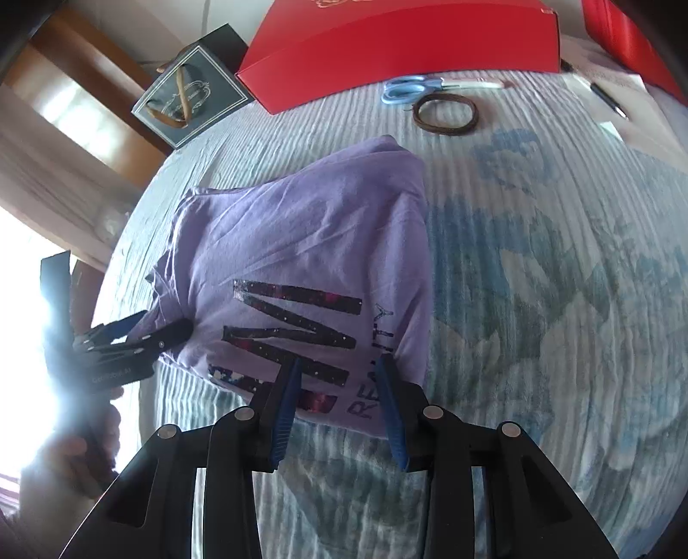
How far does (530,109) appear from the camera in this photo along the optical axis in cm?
13.8

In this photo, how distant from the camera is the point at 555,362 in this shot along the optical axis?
92 mm

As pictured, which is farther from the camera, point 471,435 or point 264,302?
point 264,302

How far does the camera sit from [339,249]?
5.37 inches

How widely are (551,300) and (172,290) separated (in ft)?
0.854

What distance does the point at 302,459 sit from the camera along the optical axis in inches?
4.91

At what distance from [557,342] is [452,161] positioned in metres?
0.132

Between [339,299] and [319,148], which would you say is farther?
[319,148]

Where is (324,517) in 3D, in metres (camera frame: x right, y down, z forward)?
(-0.007, 0.123, 0.106)

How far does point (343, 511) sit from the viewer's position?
10.4 centimetres

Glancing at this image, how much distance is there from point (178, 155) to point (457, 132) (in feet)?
1.737

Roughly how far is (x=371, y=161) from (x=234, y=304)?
0.122m

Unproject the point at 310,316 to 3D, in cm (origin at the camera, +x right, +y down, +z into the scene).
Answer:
(-1.5, 1.3, 14.0)

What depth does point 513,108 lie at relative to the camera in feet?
0.480

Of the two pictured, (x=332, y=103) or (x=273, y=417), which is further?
(x=332, y=103)

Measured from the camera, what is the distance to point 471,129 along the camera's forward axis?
6.19 inches

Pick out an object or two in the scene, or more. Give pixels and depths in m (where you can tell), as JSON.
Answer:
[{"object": "red box", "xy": [400, 43]}, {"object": "dark gift bag", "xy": [194, 99], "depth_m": 0.353}, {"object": "brown ring", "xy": [445, 112]}, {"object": "pen", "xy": [606, 99]}]

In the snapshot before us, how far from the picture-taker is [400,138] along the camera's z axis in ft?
0.594
